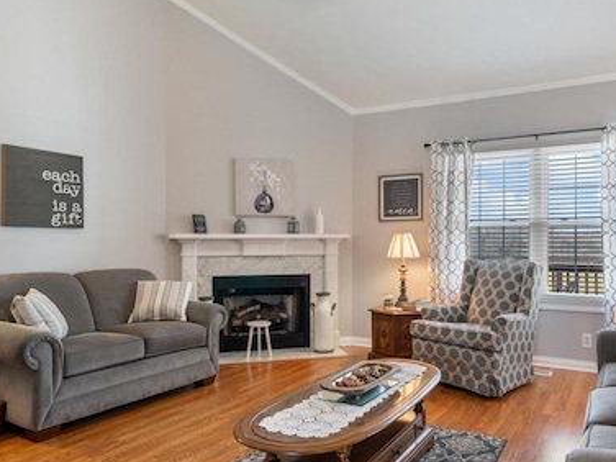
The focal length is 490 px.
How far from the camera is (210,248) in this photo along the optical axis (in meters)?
4.96

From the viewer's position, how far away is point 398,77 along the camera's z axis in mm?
4950

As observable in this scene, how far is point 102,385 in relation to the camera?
331cm

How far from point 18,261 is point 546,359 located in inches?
180

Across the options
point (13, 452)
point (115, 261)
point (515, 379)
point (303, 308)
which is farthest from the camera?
point (303, 308)

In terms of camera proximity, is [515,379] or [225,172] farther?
[225,172]

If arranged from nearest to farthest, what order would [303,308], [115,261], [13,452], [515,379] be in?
1. [13,452]
2. [515,379]
3. [115,261]
4. [303,308]

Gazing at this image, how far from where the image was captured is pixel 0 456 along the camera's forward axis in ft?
9.26

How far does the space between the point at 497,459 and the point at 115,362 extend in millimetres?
2459

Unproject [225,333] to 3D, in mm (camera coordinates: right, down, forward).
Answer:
(-828, 1053, 5108)

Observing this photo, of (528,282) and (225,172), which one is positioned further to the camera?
(225,172)

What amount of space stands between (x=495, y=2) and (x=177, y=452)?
3.79 metres

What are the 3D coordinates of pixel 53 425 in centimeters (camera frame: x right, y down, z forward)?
(-151, 116, 305)

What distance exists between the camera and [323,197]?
5.52 m

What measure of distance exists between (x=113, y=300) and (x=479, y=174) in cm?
360

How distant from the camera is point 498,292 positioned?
4.17 meters

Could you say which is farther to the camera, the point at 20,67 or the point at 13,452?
the point at 20,67

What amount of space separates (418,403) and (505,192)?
2938 millimetres

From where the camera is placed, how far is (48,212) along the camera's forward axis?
159 inches

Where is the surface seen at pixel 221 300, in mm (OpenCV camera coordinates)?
(-858, 717, 5112)

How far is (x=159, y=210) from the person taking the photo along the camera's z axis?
15.9 feet

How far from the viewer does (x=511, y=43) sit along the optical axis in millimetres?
4098

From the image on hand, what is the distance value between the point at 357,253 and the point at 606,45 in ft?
10.2
